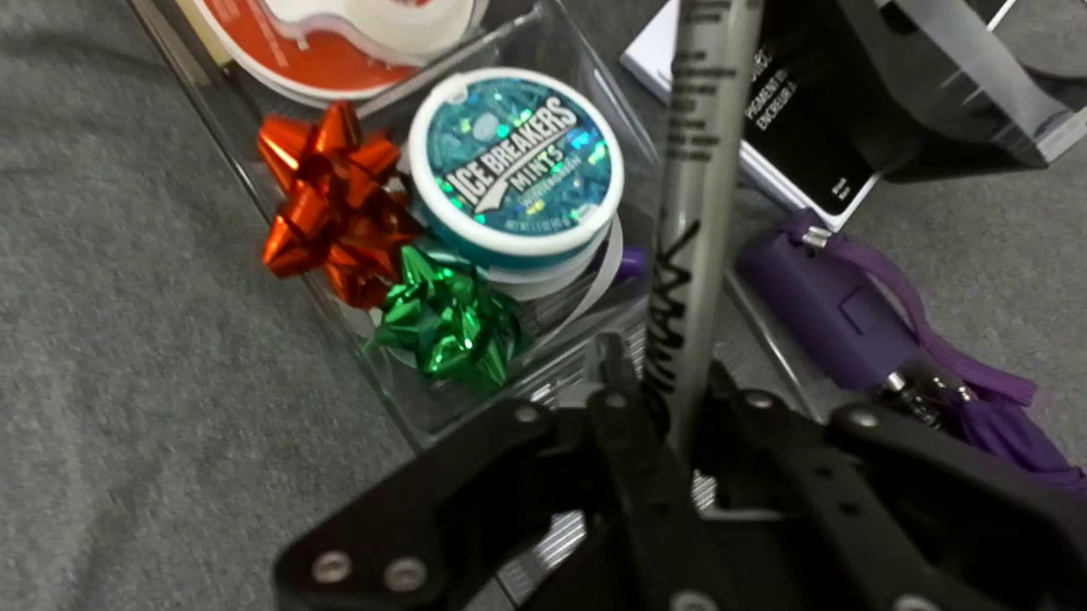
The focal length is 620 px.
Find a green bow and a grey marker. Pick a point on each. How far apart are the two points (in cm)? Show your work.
Green bow: at (450, 317), depth ≈ 21.5 cm
Grey marker: at (705, 213), depth ≈ 12.0 cm
Difference across the image ≈ 6.7 cm
Depth difference = 21.5 − 12.0 = 9.5 cm
Distance = √(difference across the image² + depth difference²) = √(6.7² + 9.5²) = 11.6 cm
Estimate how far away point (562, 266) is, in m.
0.230
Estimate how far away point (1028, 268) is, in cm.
31.2
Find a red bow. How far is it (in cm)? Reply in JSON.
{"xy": [336, 207], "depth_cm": 19.8}
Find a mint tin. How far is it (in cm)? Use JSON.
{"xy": [518, 165], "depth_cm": 22.2}
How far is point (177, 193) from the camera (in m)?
0.256
